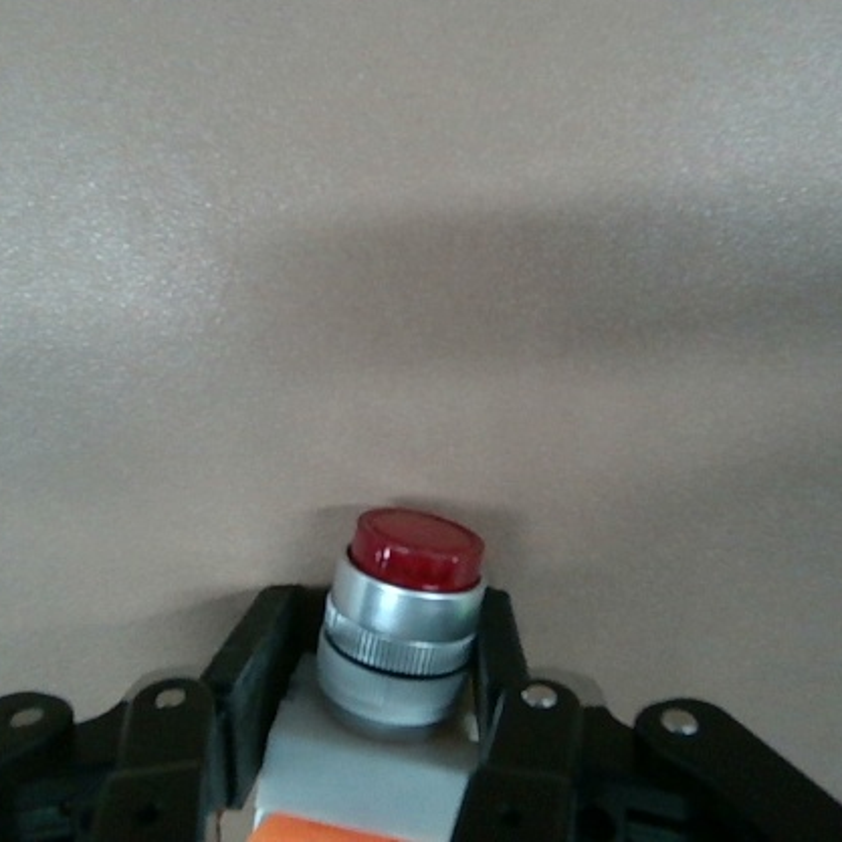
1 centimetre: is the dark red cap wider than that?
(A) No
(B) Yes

(B)

